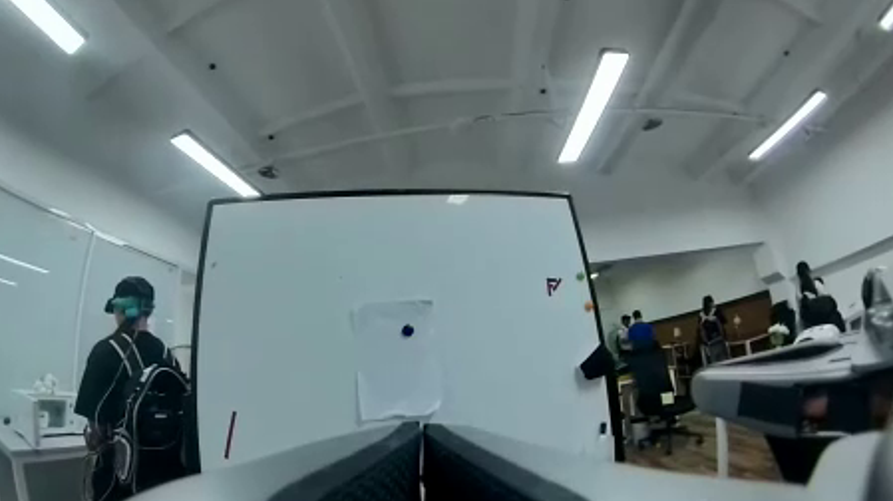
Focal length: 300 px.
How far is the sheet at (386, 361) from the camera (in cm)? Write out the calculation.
Real size ~ 22.5 cm
Edge pixels: (354, 363), (438, 359)
Size in pixels = sqrt((438 - 354)**2 + (363 - 359)**2) = 84 px
Distance = focal length * real size / size in pixels = 300 * 22.5 / 84 = 80.4 cm
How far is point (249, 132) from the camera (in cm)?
311.7
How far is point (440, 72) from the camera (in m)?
2.79
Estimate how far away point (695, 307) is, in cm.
433.4
